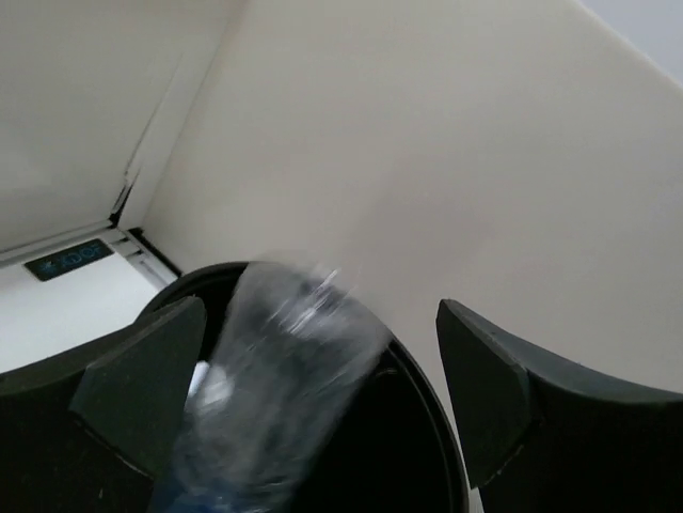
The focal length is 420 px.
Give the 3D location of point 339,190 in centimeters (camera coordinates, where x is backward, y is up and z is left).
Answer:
(-54.5, 9.0, -0.8)

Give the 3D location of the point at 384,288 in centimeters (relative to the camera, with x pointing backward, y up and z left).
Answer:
(-57.2, -3.7, -7.0)

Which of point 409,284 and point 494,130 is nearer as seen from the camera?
point 494,130

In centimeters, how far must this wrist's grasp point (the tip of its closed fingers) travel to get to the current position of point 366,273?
42.8

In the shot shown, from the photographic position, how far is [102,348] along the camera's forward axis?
0.312 ft

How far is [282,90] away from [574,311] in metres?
0.442

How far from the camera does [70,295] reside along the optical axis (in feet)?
1.633

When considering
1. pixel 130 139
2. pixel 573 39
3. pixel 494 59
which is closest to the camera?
pixel 573 39

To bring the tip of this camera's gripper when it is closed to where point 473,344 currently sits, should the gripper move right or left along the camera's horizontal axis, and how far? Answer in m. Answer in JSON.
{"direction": "right", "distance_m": 0.042}

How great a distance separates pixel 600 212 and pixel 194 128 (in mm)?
521

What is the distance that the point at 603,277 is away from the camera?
0.456 metres

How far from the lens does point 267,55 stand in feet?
1.694

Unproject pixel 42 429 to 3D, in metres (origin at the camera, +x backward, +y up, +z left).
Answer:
(-0.069, -0.028, 0.048)

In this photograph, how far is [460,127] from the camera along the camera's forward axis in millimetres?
462

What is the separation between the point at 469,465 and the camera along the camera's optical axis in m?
0.115

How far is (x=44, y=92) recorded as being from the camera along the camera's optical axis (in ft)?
1.281

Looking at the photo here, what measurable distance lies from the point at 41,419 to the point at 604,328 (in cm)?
54.6

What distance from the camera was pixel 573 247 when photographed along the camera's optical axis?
458 millimetres

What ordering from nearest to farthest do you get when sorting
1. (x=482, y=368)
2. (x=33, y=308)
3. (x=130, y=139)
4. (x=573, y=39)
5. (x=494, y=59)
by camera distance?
(x=482, y=368)
(x=573, y=39)
(x=494, y=59)
(x=33, y=308)
(x=130, y=139)

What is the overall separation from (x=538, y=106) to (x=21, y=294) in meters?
0.593

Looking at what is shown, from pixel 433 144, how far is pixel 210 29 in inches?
11.93

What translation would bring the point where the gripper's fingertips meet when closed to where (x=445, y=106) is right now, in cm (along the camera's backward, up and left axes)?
(-31.1, 18.7, -12.9)

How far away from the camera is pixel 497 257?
498 millimetres

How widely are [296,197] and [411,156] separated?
0.167m

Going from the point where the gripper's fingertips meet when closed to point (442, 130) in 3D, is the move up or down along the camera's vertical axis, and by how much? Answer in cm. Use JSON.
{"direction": "up", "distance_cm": 16.3}

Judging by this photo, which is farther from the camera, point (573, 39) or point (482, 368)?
point (573, 39)

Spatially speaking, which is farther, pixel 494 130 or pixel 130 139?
pixel 130 139
